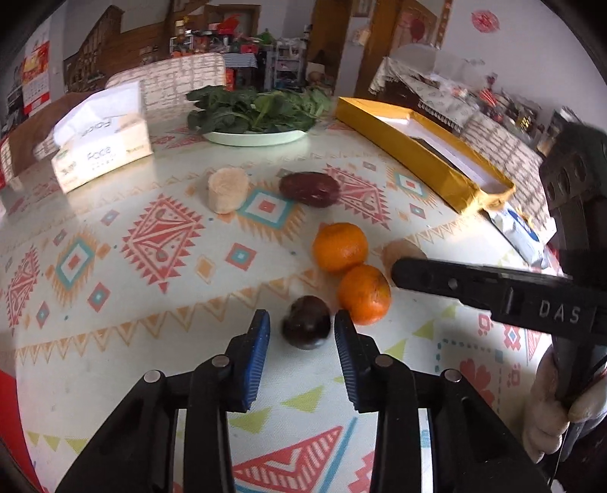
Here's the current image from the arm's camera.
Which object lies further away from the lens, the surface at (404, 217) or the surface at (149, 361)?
The surface at (404, 217) sits farther back.
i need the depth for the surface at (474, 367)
Somewhere near 12.1 centimetres.
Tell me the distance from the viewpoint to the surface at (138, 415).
The depth is 4.4 centimetres.
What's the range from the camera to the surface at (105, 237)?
Close to 14.8 centimetres.
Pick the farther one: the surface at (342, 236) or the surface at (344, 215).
The surface at (344, 215) sits farther back.
